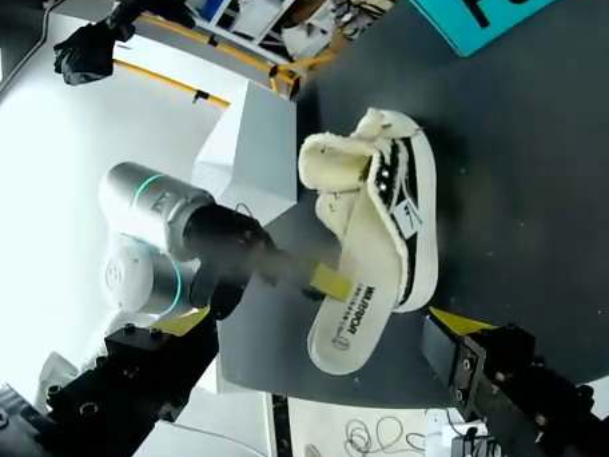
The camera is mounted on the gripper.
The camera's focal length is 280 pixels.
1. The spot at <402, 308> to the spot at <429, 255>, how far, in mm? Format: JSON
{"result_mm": 61}
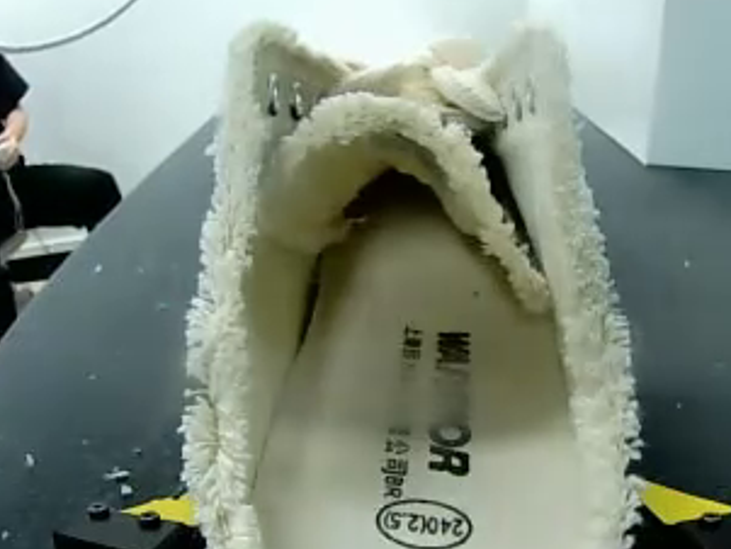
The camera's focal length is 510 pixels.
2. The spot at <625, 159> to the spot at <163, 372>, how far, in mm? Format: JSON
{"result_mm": 319}
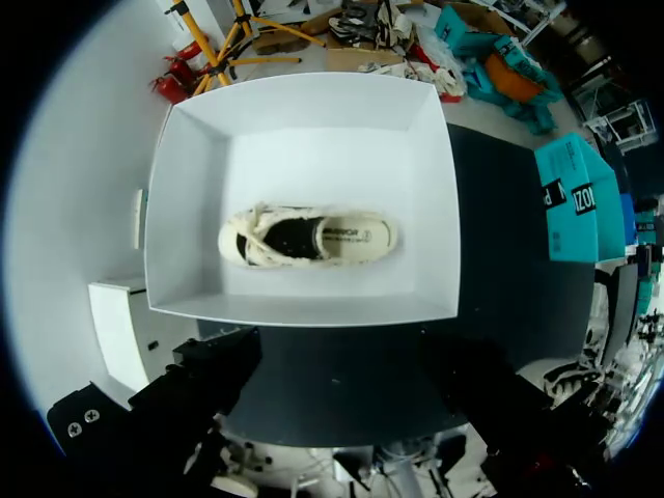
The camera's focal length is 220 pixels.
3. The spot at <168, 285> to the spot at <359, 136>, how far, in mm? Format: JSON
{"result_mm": 392}
